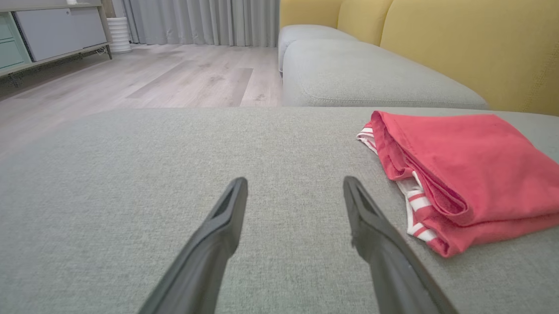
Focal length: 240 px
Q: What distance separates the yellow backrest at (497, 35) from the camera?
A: around 0.664 m
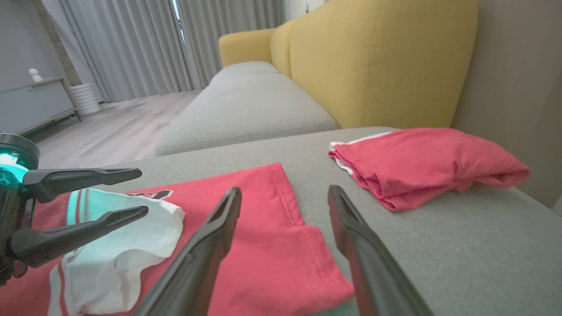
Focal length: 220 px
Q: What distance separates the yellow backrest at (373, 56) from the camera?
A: around 0.505 m
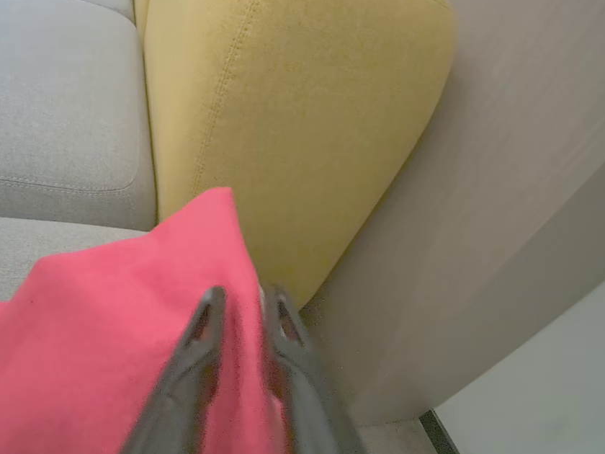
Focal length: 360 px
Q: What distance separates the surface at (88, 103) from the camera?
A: around 0.571 m
